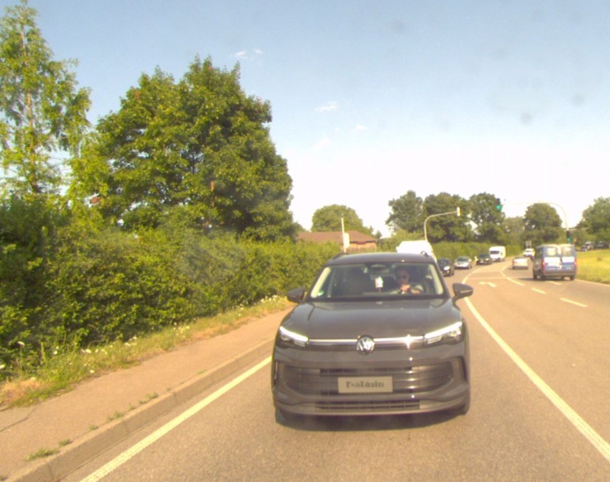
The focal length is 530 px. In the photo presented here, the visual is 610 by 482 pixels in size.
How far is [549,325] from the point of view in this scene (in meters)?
11.4

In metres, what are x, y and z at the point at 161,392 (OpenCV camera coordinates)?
(-1.64, 1.86, 6.87)

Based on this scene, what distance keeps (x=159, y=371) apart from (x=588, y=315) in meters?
10.3

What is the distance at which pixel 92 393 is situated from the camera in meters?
7.18

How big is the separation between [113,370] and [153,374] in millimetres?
512

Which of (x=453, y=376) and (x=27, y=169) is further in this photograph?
(x=27, y=169)

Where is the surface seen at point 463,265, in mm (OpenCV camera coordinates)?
(18056, 2719, 56833)

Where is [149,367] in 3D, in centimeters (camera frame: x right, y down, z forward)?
(-227, 196, 875)

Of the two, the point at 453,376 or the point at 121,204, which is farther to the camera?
the point at 121,204

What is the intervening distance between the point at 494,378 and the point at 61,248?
6.83 metres

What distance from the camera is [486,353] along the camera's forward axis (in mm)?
8528

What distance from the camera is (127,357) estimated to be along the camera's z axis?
9.23 m

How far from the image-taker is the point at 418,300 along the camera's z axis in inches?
249

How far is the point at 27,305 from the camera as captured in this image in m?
8.24

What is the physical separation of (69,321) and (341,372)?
5570mm

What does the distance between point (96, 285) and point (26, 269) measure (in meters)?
1.19

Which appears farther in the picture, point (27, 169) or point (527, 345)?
point (27, 169)

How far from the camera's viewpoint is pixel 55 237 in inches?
350

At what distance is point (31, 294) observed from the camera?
321 inches

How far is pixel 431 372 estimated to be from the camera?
420cm

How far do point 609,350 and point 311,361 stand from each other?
6197mm

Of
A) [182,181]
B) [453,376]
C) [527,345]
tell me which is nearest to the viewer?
[453,376]

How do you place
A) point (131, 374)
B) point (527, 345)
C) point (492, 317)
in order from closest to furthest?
point (131, 374) → point (527, 345) → point (492, 317)
